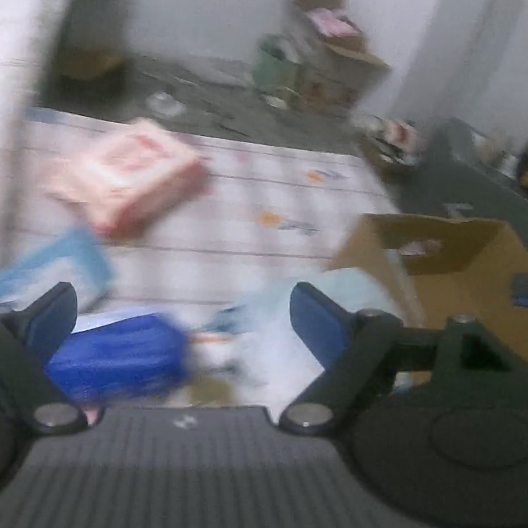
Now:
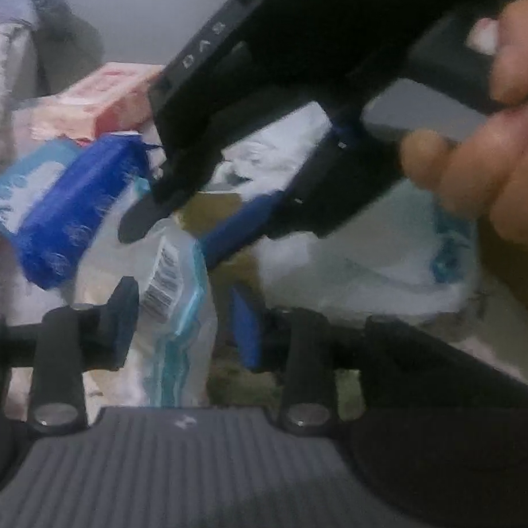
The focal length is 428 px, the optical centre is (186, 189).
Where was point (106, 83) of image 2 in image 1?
[138, 158]
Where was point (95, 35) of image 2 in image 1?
[131, 4]
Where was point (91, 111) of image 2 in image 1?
[118, 196]
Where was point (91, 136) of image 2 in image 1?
[107, 223]
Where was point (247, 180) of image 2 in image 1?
[239, 380]
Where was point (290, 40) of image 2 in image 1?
hidden
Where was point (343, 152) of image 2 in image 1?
hidden
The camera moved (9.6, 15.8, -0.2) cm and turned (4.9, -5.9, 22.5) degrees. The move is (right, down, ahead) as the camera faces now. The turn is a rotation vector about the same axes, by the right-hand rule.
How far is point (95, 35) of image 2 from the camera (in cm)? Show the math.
Match in image 1: (131, 4)
Lens distortion: too large to triangulate
Depth by eye ≈ 188.4 cm
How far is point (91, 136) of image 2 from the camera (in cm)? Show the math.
Match in image 1: (107, 223)
Lens distortion: small
Corrected for the turn = (107, 223) rotated by (-4.9, 5.9, -22.5) degrees = (176, 278)
Parallax in y = 278 - 136 = 142 px
Pixels from centre = 278 - 189 = 89 px
Depth = (focal length * move down - pixels from centre * move ahead) / parallax = (428 * 15.8 - 89 * (-0.2)) / 142 = (6762.4 - (-17.8)) / 142 = 6780.2 / 142 = 47.7 cm
